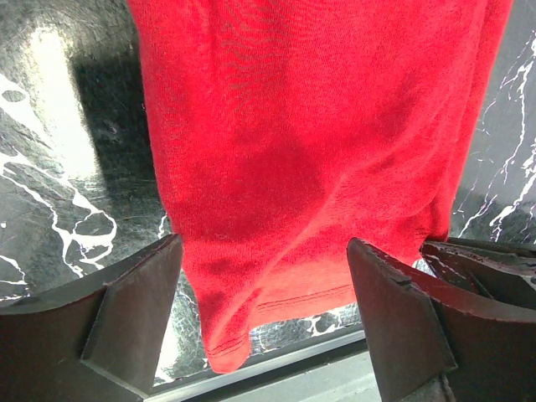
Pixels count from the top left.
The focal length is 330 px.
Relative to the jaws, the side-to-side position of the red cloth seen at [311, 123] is 2.1 cm right.
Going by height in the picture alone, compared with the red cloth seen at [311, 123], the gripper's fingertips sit lower.
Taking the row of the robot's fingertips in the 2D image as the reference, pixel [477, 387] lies below it.
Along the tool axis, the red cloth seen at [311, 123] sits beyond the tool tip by 4.5 cm.
